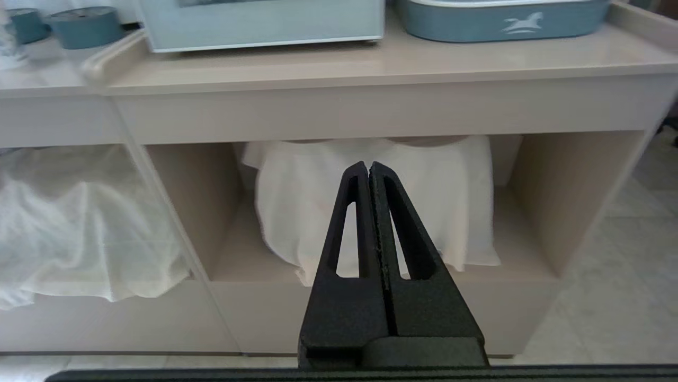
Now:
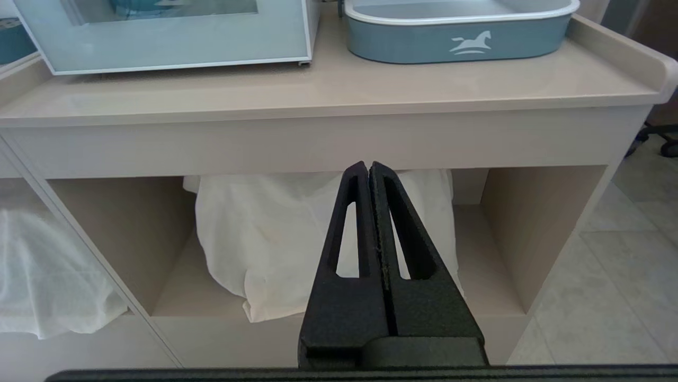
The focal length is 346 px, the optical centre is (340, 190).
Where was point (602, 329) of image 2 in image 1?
[622, 306]
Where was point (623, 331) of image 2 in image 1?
[641, 308]
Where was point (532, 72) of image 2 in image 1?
[577, 48]
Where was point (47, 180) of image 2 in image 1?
[144, 146]
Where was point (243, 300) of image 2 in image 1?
[296, 267]
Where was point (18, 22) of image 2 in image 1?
[108, 9]
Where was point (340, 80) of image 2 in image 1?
[409, 56]
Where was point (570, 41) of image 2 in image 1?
[609, 25]
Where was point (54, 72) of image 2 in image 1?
[153, 50]
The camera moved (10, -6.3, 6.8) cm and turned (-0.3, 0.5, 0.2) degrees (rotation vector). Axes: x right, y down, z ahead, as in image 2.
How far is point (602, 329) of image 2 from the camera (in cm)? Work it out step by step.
Same point in image 1: (622, 306)
Lens distortion: small
Without the rotation = (622, 306) rotated by (0.3, -0.5, -0.2) degrees = (617, 302)
Parallax in y = 302 − 329 = -27 px
Pixels from centre = 302 − 190 = 112 px
Depth = (focal length × move down − pixels from centre × move ahead) ÷ parallax = (346 × (-6.3) − 112 × 6.8) ÷ (-27) = (-2179.8 − 761.6) ÷ (-27) = -2941.4 ÷ (-27) = 108.9 cm
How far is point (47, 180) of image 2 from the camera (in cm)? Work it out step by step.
Same point in image 1: (144, 146)
Lens distortion: small
Without the rotation = (144, 146) rotated by (0.3, -0.5, -0.2) degrees = (140, 145)
Parallax in x = 140 − 47 = 93 px
Pixels from centre = 140 − 340 = -200 px
Depth = (focal length × move right − pixels from centre × move ahead) ÷ parallax = (346 × 10 − (-200) × 6.8) ÷ 93 = (3460 − (-1360)) ÷ 93 = 4820 ÷ 93 = 51.8 cm
